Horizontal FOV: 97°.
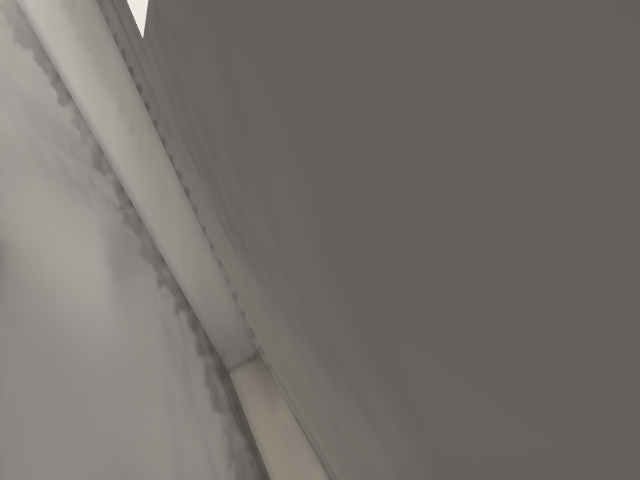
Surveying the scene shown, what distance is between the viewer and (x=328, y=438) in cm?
45.1

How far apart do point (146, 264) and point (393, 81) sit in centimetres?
72.6

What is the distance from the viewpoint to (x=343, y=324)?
0.162 meters

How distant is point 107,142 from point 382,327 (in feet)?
3.358

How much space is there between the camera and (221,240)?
0.580m

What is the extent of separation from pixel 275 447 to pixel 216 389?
45.2 centimetres

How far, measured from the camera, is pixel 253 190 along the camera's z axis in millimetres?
206

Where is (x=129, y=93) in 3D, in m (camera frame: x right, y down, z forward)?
(-0.557, -0.428, 0.826)

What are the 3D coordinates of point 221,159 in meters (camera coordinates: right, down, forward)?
(-0.088, -0.072, 0.254)

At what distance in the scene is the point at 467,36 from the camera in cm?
4.8

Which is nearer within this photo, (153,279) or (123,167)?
(153,279)

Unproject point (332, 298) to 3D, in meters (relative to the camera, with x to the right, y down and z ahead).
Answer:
(0.007, 0.033, 0.159)

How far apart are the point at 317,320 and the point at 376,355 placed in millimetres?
73

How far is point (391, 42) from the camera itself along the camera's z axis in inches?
2.38

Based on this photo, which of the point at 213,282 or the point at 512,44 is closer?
the point at 512,44

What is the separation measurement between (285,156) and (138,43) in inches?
16.77

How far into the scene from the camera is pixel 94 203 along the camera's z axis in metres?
0.468

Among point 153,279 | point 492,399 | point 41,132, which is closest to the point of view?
point 492,399

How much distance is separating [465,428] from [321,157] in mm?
110

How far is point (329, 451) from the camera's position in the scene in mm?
522

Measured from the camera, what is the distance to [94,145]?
744mm

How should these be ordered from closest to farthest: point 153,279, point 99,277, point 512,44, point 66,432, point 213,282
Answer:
point 512,44, point 66,432, point 99,277, point 153,279, point 213,282

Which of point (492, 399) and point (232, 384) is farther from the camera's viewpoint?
point (232, 384)
